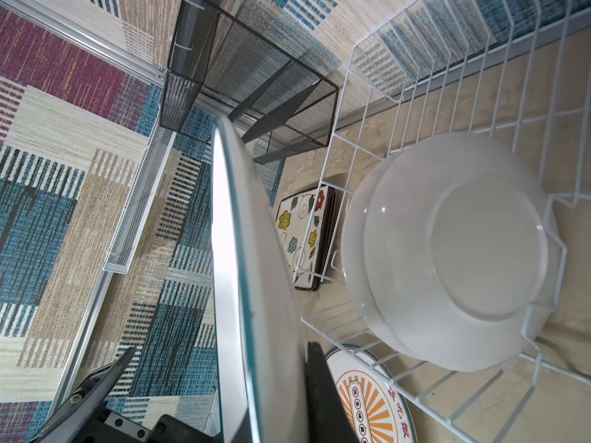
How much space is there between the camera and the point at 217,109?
76.8cm

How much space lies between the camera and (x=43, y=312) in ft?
2.00

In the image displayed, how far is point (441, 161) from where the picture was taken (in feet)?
0.69

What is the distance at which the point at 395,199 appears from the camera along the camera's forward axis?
0.21 metres

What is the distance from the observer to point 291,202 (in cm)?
64.6

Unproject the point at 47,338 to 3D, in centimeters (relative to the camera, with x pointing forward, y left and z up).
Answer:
(61.5, 61.1, -27.0)

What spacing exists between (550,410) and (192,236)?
2.584ft

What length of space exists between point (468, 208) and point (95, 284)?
32.58 inches

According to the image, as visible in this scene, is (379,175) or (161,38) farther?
(161,38)

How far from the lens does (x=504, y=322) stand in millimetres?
198

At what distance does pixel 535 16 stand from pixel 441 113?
13.4 centimetres

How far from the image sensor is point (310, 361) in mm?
81

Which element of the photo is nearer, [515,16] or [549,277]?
[549,277]

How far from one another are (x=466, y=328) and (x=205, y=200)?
74.4cm

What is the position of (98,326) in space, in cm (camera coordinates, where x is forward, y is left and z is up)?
(66.7, 52.7, -26.2)

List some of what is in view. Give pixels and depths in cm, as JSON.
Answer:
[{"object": "dish rack", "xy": [481, 76], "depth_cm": 35.2}]

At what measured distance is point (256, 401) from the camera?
6.2 cm

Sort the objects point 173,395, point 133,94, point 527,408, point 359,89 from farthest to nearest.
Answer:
point 173,395, point 133,94, point 359,89, point 527,408
